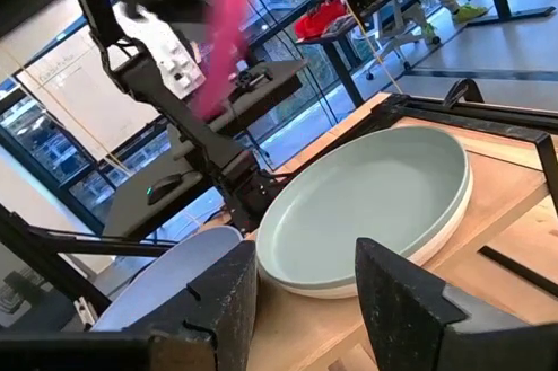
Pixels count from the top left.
The distance between the lens and the mint plate at column 377, row 197 is 31.5 cm.
In this image, the mint plate at column 377, row 197 sits on the gripper's right.
